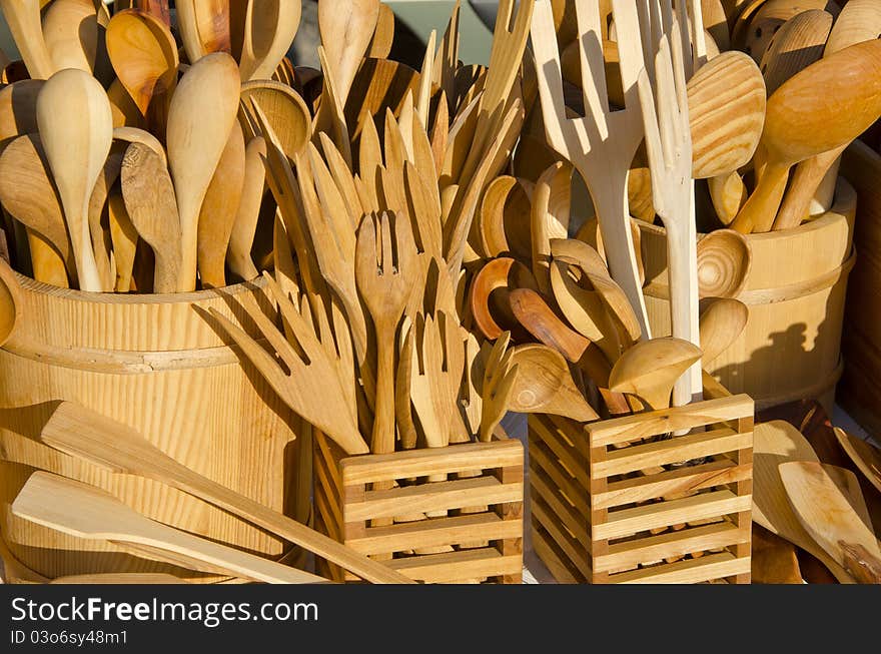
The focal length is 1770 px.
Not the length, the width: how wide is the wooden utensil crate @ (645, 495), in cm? 11.2 cm
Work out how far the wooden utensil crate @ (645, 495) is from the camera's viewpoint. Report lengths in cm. 115.5 cm
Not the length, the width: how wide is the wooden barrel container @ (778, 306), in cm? 19.1 cm
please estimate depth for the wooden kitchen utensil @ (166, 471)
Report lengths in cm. 111.7 cm
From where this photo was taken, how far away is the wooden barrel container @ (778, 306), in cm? 135.1 cm
